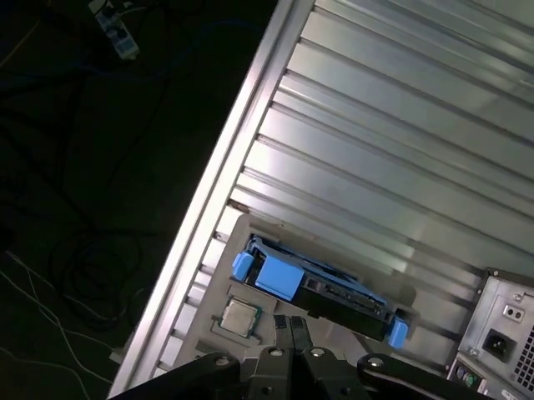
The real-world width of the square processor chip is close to 0.034 m.
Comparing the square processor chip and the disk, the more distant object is the square processor chip.
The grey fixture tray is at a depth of 0.358 m.
